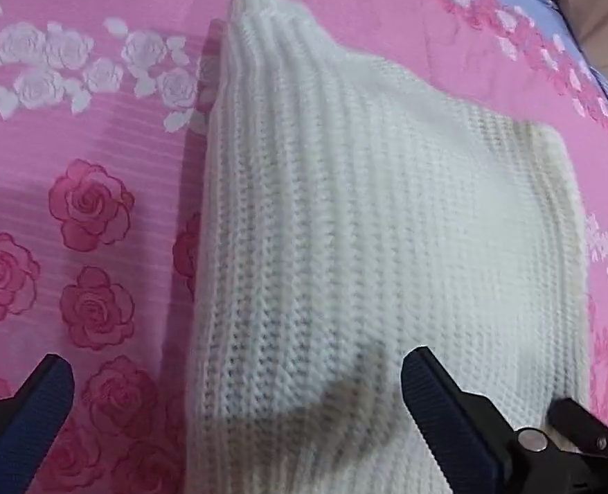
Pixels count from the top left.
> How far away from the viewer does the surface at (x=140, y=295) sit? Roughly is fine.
16 cm
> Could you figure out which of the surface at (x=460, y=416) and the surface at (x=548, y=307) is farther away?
the surface at (x=548, y=307)
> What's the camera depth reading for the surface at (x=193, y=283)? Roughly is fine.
18 cm
